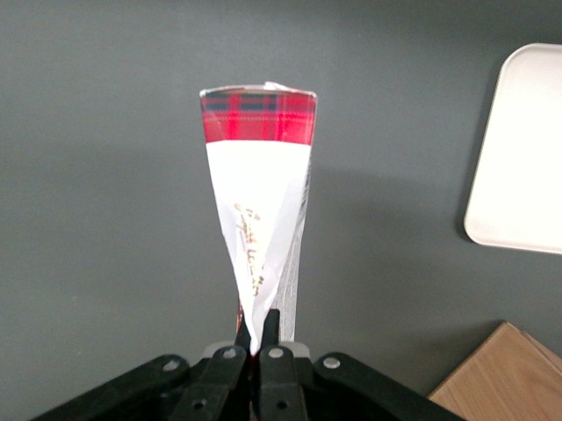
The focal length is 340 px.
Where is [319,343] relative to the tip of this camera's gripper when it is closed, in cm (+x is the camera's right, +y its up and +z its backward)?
(7.1, -16.1, -40.0)

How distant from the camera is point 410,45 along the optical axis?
44.0 cm

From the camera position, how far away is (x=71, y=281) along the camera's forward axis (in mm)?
578

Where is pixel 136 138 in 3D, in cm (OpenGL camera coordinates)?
(-21.8, 11.5, -50.4)

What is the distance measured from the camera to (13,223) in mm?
560

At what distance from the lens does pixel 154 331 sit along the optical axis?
0.589 meters

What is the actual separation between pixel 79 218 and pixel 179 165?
195mm

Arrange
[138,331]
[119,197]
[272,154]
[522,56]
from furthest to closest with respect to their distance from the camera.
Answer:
1. [138,331]
2. [119,197]
3. [522,56]
4. [272,154]

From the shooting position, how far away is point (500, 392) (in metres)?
0.459

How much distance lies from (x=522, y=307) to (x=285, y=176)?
1.799 feet

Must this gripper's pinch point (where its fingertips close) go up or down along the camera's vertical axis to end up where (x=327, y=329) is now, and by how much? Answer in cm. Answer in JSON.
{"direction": "down", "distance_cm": 13.5}

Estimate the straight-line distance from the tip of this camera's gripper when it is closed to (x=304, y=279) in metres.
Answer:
0.379

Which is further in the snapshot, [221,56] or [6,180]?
[6,180]

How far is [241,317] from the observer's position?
0.138 metres

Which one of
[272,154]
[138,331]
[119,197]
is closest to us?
[272,154]

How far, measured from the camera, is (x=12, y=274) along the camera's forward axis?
23.06 inches

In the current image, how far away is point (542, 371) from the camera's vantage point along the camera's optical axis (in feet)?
1.410

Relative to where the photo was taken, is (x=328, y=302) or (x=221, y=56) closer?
(x=221, y=56)

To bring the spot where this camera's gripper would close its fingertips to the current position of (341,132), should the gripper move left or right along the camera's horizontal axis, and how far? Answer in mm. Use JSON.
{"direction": "right", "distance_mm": 93}

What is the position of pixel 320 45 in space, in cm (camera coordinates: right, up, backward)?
(5.0, 22.6, -45.0)

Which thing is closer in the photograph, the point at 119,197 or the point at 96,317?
the point at 119,197

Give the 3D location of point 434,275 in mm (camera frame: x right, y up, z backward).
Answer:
(229, -93, -516)

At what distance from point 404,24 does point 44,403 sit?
89.2 centimetres

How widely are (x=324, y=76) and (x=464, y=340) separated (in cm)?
45.9

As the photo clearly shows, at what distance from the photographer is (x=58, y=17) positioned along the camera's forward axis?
47.1 centimetres

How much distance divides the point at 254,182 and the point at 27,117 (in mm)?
549

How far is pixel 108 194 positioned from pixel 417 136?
0.469 metres
